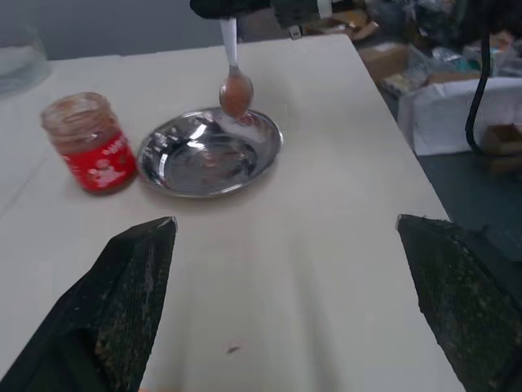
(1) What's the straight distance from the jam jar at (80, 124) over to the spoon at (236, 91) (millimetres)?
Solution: ~140mm
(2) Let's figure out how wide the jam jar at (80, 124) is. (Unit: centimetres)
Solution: ~5.7cm
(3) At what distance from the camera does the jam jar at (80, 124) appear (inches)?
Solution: ~11.0in
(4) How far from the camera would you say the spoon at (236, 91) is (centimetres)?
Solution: ~28.5cm
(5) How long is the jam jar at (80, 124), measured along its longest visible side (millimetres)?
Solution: ~95mm
